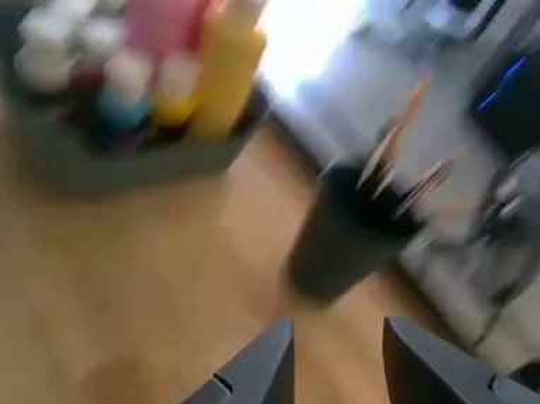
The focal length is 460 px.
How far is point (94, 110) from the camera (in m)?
0.334
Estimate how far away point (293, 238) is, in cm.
42.6
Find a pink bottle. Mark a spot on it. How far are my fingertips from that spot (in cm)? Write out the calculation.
Where the fingertips would meet: at (348, 332), depth ≈ 10.9 cm
Pink bottle: at (163, 43), depth ≈ 33.2 cm
Ahead = object depth - fingertip depth = 33.2 - 10.9 = 22.3 cm
Right of the fingertips ≈ -11.3 cm
Down from the fingertips ≈ -17.2 cm
Distance = √(ahead² + right² + down²) = √(22.3² + (-11.3)² + (-17.2)²) = 30.3 cm
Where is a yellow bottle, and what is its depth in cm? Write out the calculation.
Location: (232, 36)
Edge pixels: (202, 64), (255, 72)
Size in pixels = √((255 - 202)² + (72 - 64)²) = 54 px
Physical size ≈ 4.1 cm
Distance = focal length × physical size / size in pixels = 460 × 4.1 / 54 = 34.9 cm
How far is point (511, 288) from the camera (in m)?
1.447
